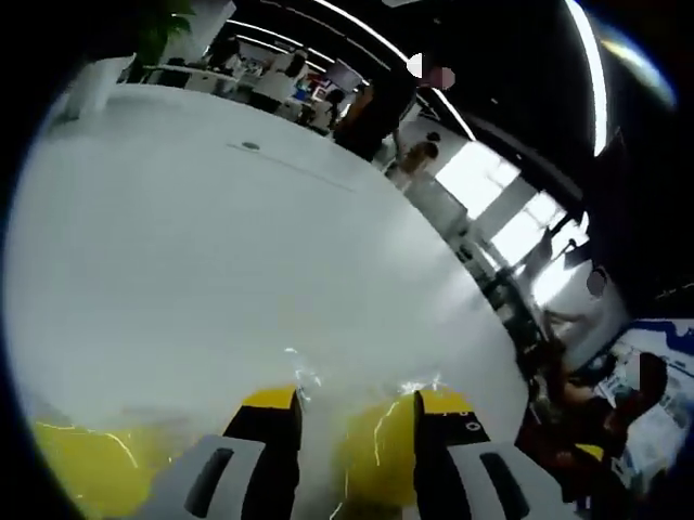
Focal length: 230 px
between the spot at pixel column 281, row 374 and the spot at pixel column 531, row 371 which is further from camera the spot at pixel column 531, row 371
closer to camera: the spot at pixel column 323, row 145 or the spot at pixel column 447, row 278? the spot at pixel column 447, row 278
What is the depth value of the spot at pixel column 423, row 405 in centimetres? 8.8 centimeters
